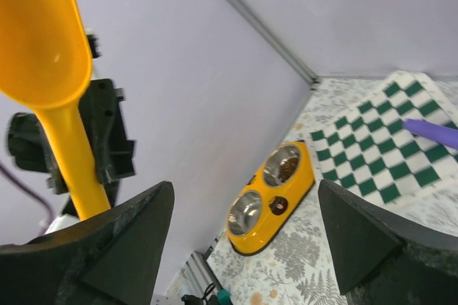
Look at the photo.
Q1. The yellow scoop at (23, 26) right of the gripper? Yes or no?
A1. No.

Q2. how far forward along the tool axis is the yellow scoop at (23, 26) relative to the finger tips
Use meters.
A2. 0.08

